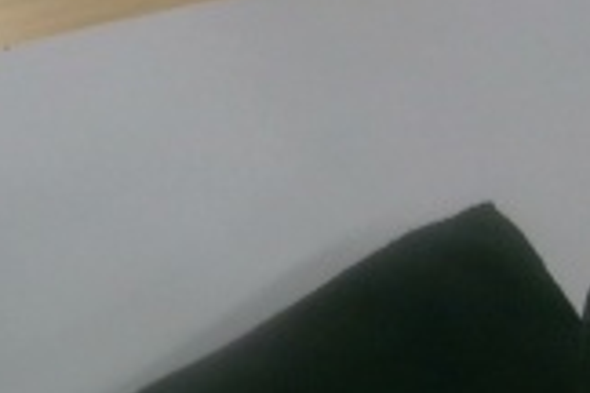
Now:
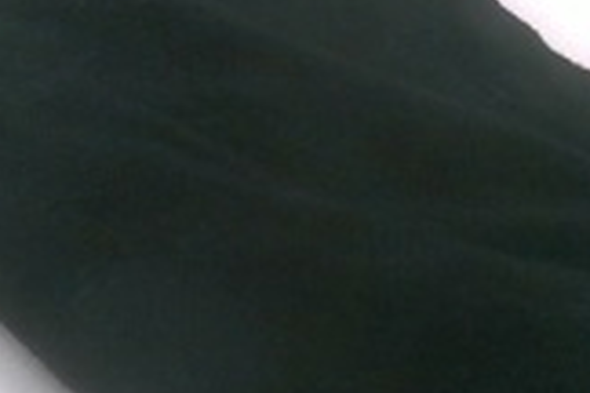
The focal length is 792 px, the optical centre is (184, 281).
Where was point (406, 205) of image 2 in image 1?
out of view
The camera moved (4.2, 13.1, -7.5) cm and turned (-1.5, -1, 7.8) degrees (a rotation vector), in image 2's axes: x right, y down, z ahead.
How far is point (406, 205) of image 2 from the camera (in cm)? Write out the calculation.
In image 1: out of view, so can't triangulate
Depth: about 19.1 cm
